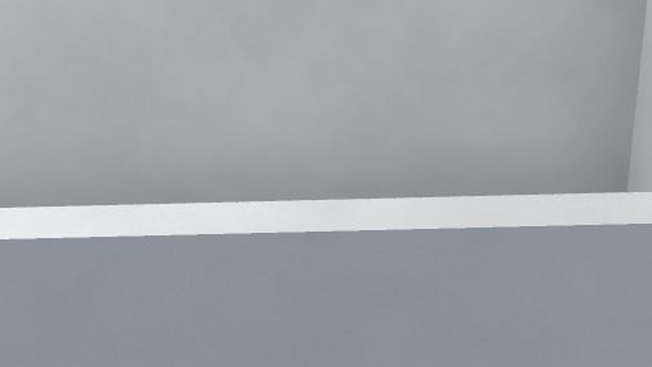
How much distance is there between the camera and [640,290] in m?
0.33

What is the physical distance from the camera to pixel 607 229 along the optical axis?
31.7 cm

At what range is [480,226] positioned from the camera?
12.48 inches

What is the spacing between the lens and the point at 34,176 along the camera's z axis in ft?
2.10

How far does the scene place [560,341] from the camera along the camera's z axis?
33.3 cm

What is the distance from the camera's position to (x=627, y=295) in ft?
1.07

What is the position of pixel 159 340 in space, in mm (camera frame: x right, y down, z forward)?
(-39, 37, 332)

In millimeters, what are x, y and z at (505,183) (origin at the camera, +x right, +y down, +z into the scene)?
(81, 0, 645)

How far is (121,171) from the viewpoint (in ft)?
2.10

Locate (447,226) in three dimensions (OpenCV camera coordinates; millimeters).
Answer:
(27, 10, 317)

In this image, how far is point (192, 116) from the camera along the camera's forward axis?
626mm

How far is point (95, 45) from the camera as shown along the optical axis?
60.8 centimetres
